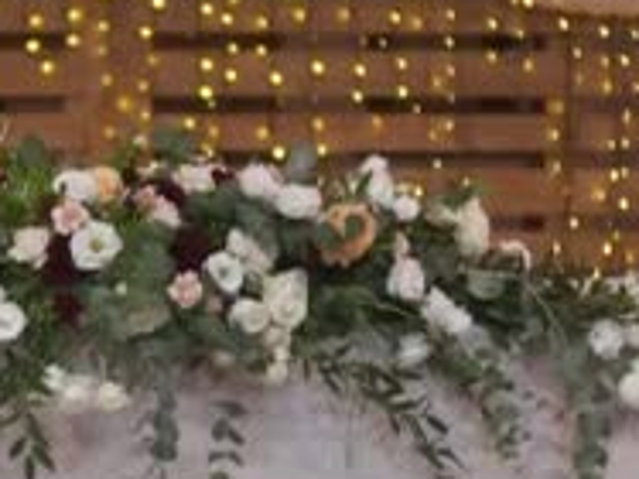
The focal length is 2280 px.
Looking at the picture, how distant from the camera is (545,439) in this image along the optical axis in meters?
2.63

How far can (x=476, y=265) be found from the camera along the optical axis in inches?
103

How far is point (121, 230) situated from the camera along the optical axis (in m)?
2.49

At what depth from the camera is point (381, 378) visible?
2.54 metres

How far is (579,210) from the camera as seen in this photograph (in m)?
6.77

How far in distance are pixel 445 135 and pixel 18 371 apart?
14.4 feet

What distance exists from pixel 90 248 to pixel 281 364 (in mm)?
239

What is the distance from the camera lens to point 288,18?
6.61 meters

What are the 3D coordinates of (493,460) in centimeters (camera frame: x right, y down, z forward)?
(20, 25, 262)

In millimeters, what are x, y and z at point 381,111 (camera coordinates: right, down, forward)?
(183, -385, 6908)

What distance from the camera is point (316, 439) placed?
2590 millimetres

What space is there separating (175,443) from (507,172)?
4324mm

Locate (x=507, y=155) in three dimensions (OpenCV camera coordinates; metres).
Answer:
(0.55, -0.25, 6.82)

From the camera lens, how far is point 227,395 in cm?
256

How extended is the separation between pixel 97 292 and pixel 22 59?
13.7 ft

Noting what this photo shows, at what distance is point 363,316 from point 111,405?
32cm

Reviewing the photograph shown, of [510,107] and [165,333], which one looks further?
[510,107]

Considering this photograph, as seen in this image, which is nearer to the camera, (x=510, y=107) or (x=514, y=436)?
(x=514, y=436)

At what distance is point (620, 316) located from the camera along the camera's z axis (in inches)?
103

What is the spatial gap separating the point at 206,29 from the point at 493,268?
13.3 feet
